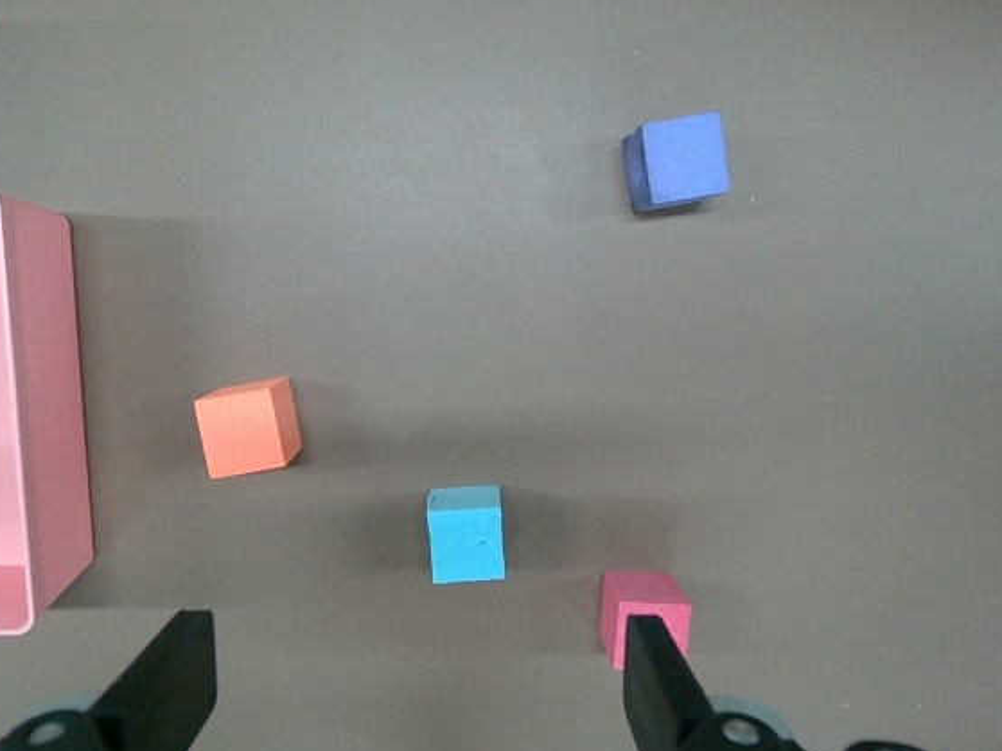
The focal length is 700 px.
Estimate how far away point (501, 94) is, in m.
0.558
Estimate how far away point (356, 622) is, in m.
0.614
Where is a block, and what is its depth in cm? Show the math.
Pixel: (248, 423)
Endpoints: (240, 384), (257, 471)
Span in pixels = sqrt((257 - 240)**2 + (471 - 384)**2) = 89 px
True span ~ 6.8 cm
Distance = focal length * true span / span in pixels = 700 * 6.8 / 89 = 53.5 cm
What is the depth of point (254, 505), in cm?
59.9
